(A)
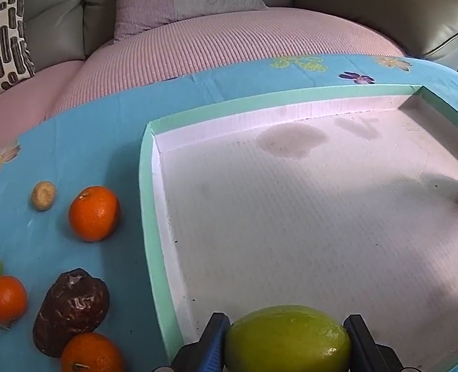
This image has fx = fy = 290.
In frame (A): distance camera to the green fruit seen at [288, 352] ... 0.08 metres
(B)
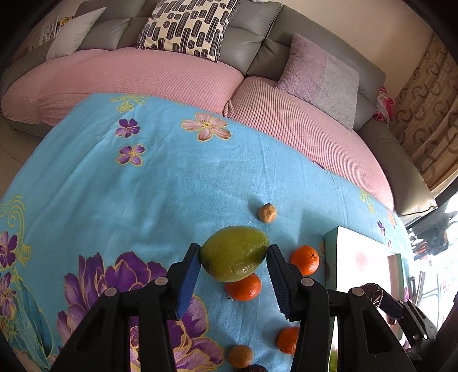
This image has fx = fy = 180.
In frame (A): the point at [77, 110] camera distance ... 0.34 metres
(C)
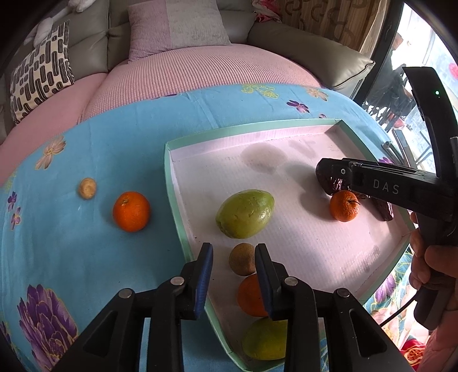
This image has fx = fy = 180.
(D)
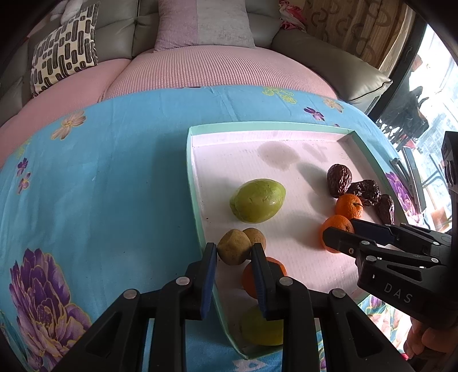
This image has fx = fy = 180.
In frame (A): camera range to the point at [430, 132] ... 0.24 metres
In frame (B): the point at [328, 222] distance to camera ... 0.28 metres
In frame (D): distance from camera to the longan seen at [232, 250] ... 0.12 metres
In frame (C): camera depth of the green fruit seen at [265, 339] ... 0.09 metres
